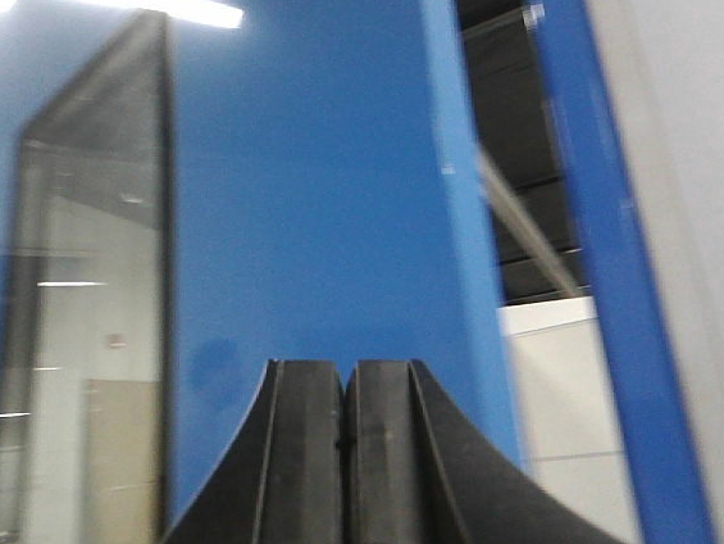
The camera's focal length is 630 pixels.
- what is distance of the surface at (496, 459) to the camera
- 8.8 centimetres
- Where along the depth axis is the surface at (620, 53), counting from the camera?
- 67.1 centimetres
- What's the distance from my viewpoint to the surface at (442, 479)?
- 8.2 centimetres
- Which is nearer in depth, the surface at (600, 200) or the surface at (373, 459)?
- The surface at (373, 459)
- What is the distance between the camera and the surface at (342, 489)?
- 8.7 centimetres
